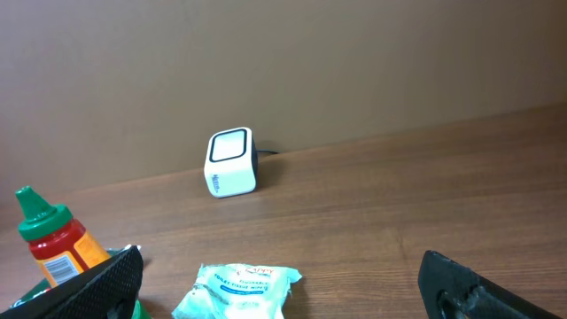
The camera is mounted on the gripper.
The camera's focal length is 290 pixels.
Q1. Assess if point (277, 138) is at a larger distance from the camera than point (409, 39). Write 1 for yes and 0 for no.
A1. 1

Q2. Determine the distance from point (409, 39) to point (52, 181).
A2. 907mm

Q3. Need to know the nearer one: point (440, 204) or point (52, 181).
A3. Point (440, 204)

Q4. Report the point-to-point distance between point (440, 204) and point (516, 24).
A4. 370mm

